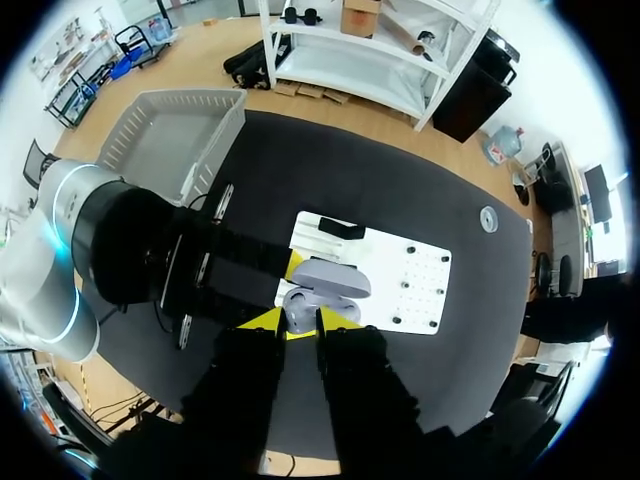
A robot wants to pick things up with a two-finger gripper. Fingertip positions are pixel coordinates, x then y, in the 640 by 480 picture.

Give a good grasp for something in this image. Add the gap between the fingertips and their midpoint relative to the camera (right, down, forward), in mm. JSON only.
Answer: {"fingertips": [[335, 245], [341, 220]], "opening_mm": 42, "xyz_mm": [49, -2, 333]}

